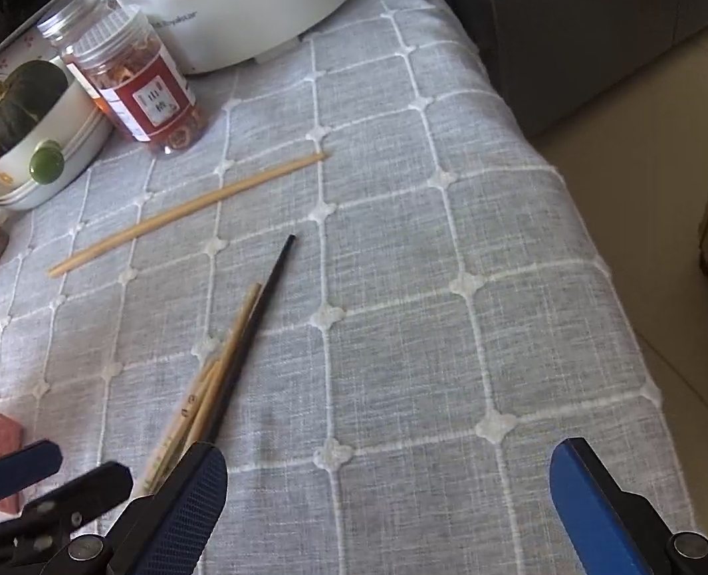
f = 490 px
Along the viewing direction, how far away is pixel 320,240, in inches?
11.0 inches or so.
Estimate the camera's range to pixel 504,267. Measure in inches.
That's 9.1 inches.
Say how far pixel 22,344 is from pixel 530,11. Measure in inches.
Roughly 23.2 inches.
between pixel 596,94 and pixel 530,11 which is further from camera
Pixel 596,94, it's more distant.
